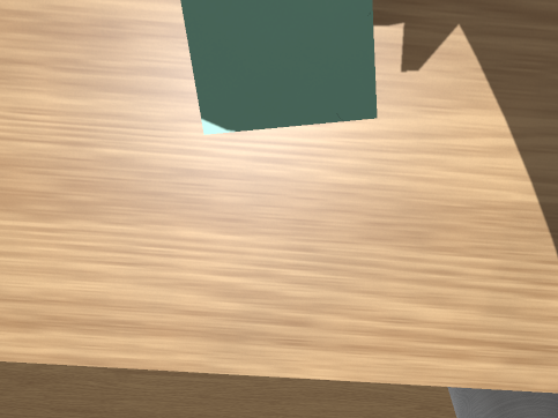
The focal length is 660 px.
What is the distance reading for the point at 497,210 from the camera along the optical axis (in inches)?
11.45

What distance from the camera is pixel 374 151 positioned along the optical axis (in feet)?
0.917

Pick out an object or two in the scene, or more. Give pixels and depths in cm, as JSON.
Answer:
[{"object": "block", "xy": [279, 37], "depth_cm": 19.5}]

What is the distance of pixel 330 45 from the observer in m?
0.196

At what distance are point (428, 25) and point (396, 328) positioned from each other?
0.145 metres

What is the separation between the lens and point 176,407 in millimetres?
1452

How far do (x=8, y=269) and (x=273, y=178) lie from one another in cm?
13.2

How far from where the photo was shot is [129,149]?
0.281 meters

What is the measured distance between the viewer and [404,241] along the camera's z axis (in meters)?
0.299

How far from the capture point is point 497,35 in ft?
0.842

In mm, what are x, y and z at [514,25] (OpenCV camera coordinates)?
(91, -71, 255)

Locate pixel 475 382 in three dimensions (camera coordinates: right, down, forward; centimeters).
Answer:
(10.2, 9.0, 33.6)

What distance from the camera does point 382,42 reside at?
25.9cm
